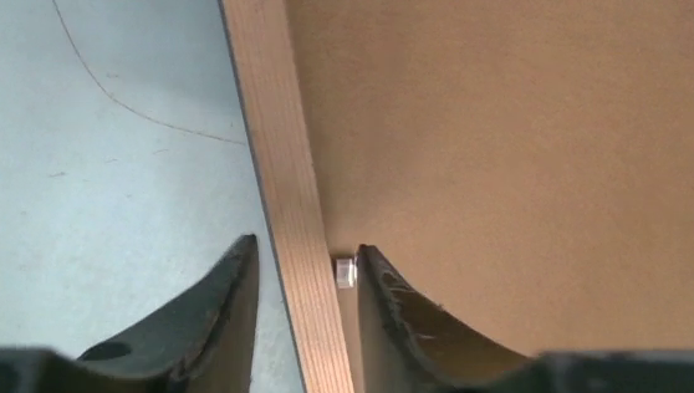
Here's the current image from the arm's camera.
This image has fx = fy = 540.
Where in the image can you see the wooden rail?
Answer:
(291, 179)
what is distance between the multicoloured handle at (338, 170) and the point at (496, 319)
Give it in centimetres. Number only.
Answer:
No multicoloured handle visible
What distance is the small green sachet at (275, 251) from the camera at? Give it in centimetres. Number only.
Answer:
No small green sachet in view
